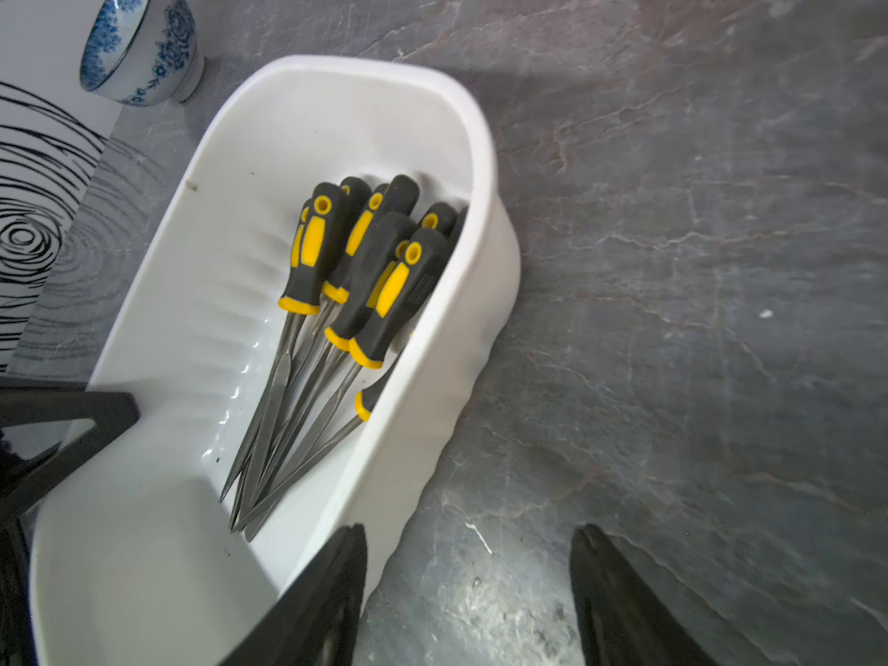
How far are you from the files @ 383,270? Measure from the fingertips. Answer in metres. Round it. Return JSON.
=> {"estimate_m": 0.10}
